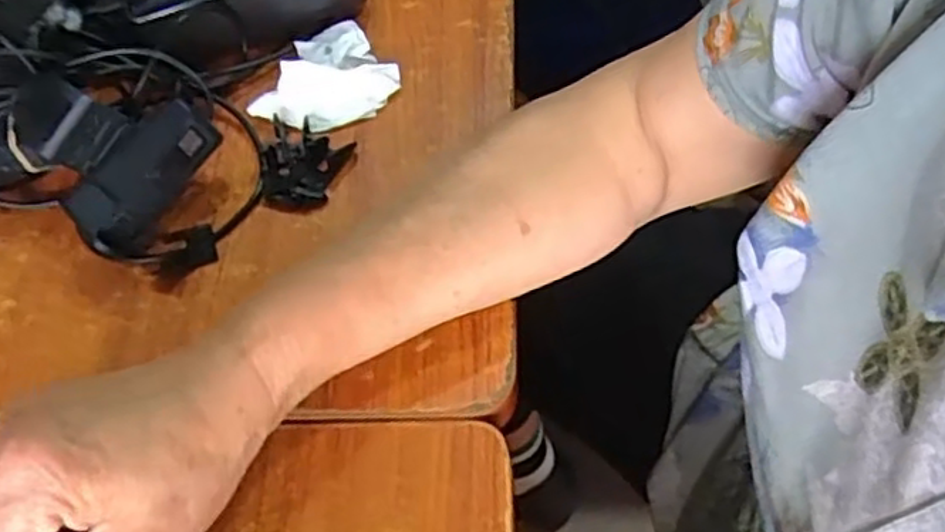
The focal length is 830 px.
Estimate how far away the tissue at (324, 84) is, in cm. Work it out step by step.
Opposite edges: (257, 118), (355, 21)
True size ~ 7.6 cm
Size in pixels = sqrt((355 - 257)**2 + (118 - 21)**2) = 138 px
Depth = focal length * true size / size in pixels = 830 * 7.6 / 138 = 45.7 cm
